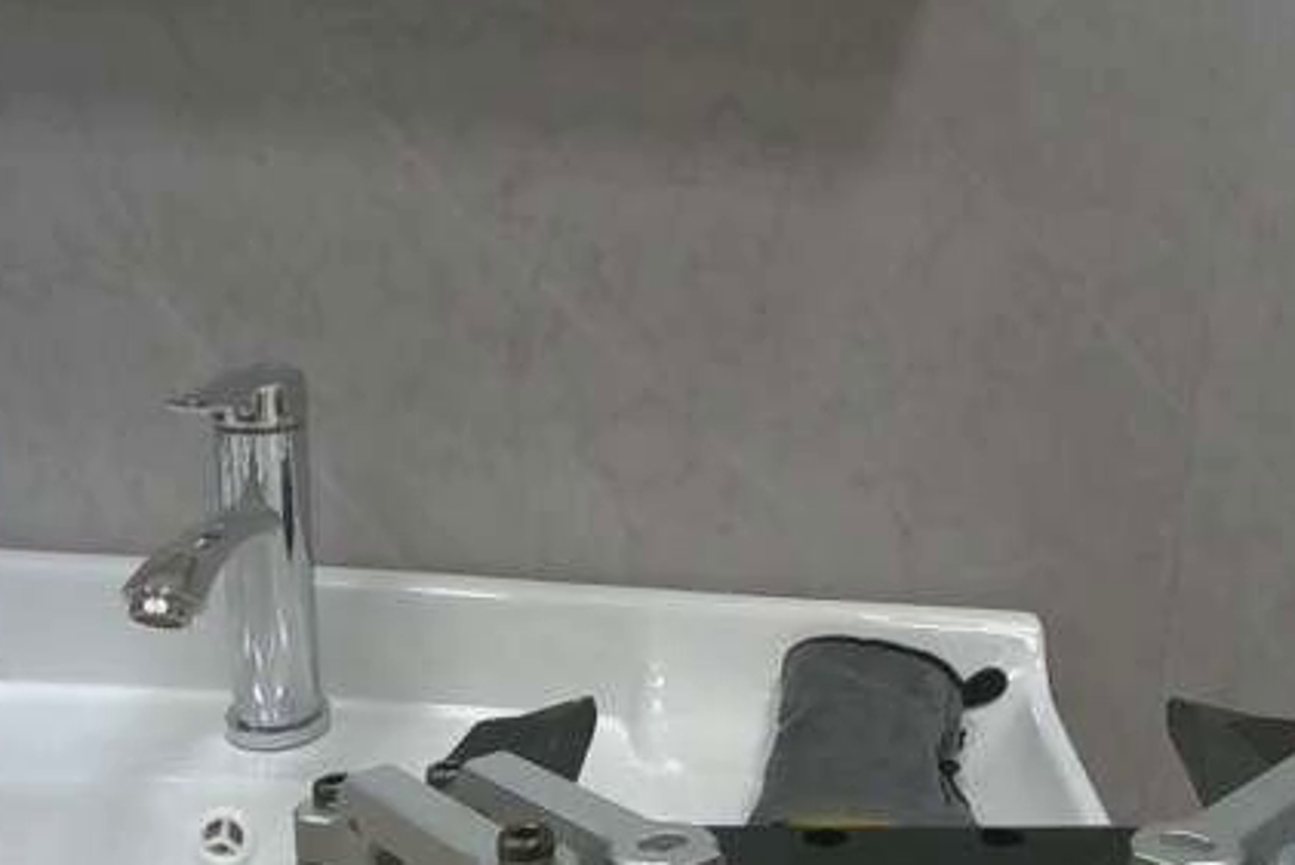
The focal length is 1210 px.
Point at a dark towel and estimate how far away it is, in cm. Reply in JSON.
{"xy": [865, 731], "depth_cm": 56.4}
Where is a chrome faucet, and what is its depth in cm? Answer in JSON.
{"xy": [241, 561], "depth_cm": 58.2}
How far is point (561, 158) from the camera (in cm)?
63.8
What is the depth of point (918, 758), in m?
0.549
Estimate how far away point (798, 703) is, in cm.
59.0
